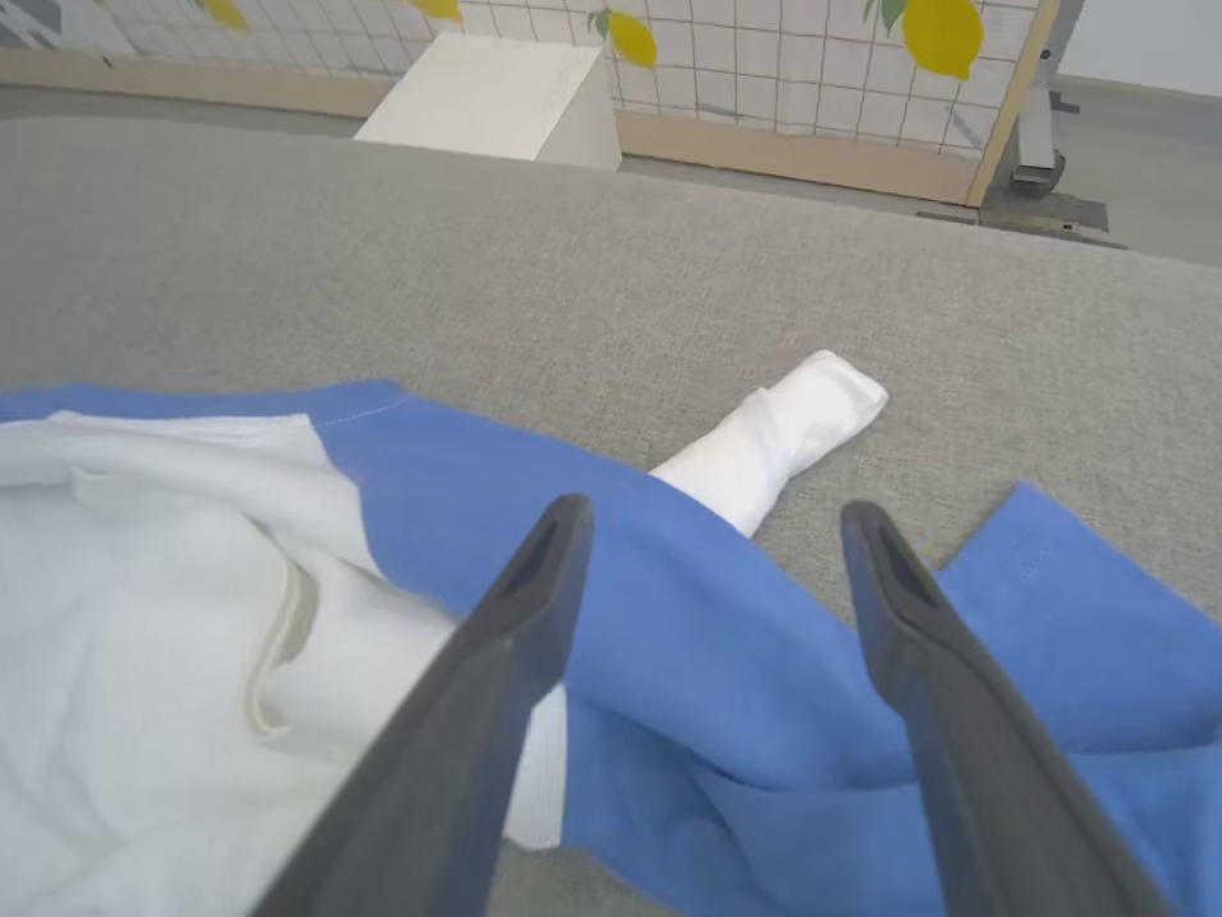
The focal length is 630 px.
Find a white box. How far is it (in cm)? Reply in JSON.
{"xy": [490, 101], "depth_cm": 66.9}
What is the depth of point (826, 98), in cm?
67.3
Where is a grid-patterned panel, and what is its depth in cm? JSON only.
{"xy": [772, 51], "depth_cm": 64.8}
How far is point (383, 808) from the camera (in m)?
0.058
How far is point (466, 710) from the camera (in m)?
0.069
